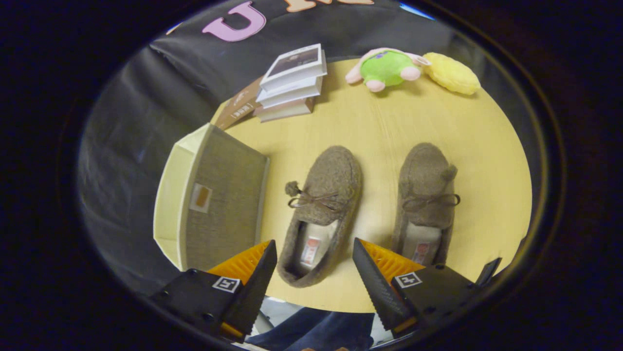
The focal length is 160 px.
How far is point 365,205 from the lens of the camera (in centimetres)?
24.4

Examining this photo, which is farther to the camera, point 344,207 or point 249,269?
point 344,207

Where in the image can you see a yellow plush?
(449, 73)

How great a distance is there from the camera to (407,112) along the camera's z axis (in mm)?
265

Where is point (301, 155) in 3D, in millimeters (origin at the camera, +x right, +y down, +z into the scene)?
(-30, -62, 329)

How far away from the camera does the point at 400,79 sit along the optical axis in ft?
0.782

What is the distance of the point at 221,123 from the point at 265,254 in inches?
22.78

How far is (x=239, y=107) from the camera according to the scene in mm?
408

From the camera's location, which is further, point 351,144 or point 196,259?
point 351,144

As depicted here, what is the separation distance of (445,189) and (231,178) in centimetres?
32.1

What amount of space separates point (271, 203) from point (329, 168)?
0.164m

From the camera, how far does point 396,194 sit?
230mm

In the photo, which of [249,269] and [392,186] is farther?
[392,186]

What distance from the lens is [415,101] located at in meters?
0.265

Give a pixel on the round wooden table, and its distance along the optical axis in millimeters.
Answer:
(385,122), 279 millimeters

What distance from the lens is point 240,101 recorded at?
44.4 centimetres

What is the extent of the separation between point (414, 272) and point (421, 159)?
159 millimetres

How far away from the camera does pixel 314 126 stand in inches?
13.53

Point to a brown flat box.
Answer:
[241, 105]

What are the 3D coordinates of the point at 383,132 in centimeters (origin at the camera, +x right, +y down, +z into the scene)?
(13.1, -10.7, 27.2)

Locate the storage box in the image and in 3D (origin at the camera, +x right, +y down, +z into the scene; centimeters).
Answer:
(216,197), at (-15.9, 3.0, 22.3)
